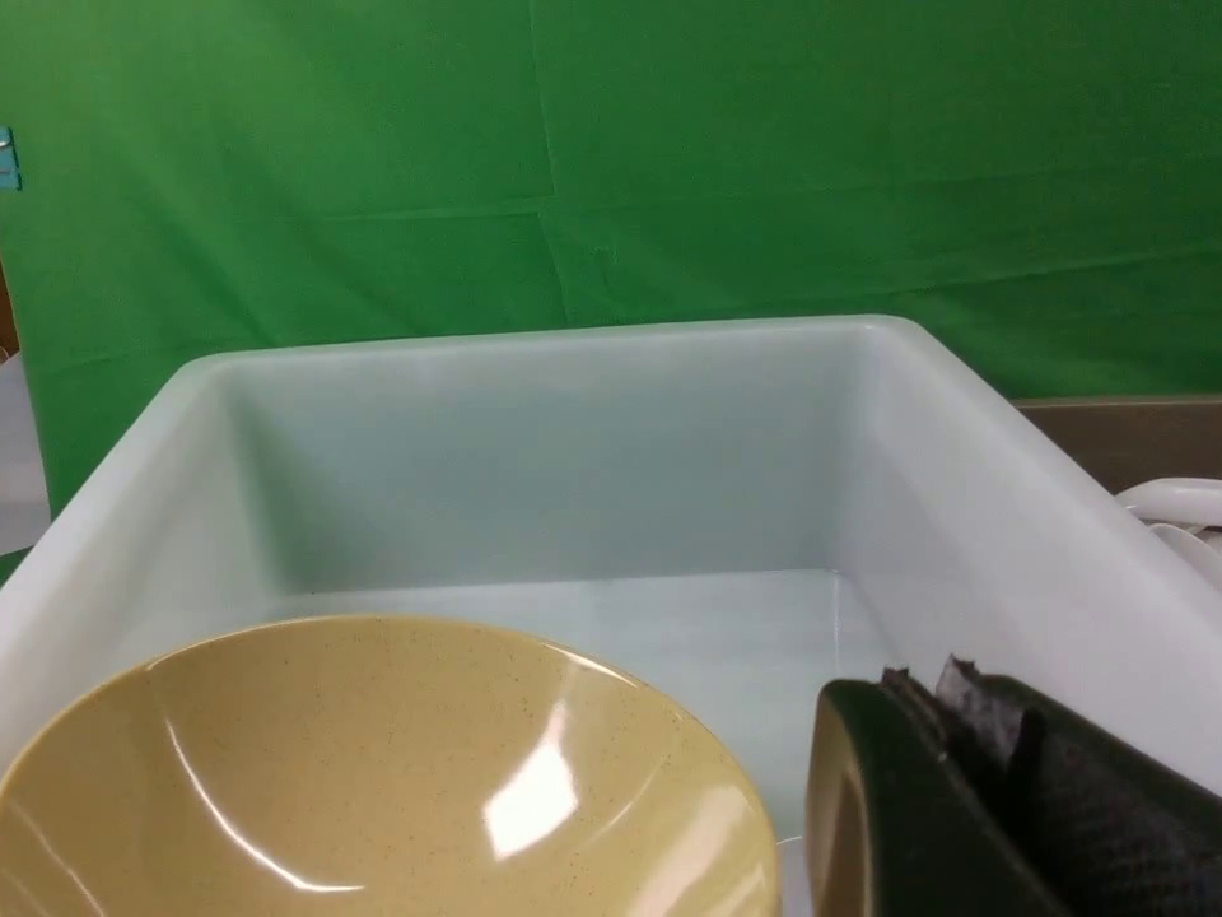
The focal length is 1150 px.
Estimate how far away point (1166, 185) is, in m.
0.619
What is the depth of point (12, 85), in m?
0.629
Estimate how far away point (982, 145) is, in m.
0.616
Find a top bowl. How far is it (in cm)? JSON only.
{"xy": [374, 776], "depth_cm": 42.0}
